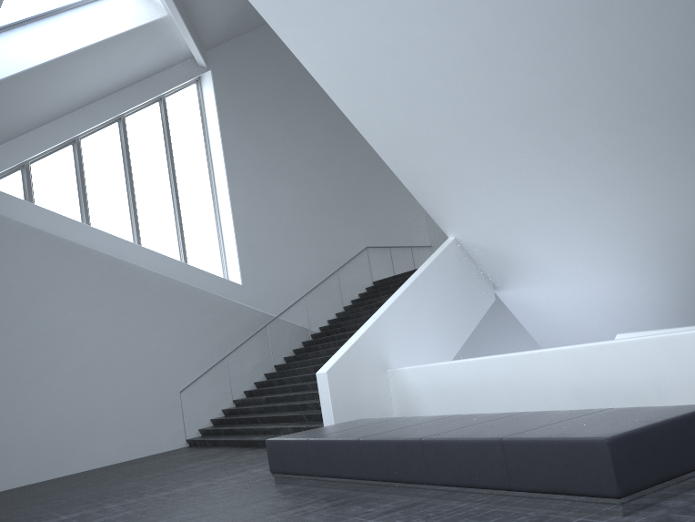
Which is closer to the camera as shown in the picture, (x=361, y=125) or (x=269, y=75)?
(x=361, y=125)

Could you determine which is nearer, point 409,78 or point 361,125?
point 409,78

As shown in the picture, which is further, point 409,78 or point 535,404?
point 409,78

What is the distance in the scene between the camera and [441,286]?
17.3 metres

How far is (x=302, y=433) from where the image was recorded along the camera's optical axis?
10.6m

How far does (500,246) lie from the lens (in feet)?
56.9

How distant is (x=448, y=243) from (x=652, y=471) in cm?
1227

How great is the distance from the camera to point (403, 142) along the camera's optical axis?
1553 cm

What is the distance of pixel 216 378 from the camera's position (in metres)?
20.0

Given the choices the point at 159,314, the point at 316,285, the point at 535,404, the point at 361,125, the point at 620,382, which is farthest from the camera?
the point at 316,285

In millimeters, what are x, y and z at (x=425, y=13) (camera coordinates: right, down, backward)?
(1117, -3550, -11482)

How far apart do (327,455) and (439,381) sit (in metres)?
4.68

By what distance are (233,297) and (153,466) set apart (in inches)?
242

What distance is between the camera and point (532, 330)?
69.0ft

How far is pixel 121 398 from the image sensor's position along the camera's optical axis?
1804cm

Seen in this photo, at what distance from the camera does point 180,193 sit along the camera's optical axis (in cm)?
2106

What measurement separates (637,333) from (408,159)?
5.95 meters

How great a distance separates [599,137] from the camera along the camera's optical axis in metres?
11.8

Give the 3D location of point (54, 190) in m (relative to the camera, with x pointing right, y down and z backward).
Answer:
(-6.60, -1.58, -18.50)

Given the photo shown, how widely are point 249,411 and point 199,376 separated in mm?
1784

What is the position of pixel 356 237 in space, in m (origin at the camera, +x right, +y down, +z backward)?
(0.27, -0.73, -24.82)

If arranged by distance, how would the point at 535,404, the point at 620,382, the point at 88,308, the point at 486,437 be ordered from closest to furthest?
the point at 486,437
the point at 620,382
the point at 535,404
the point at 88,308

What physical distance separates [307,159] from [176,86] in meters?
4.66
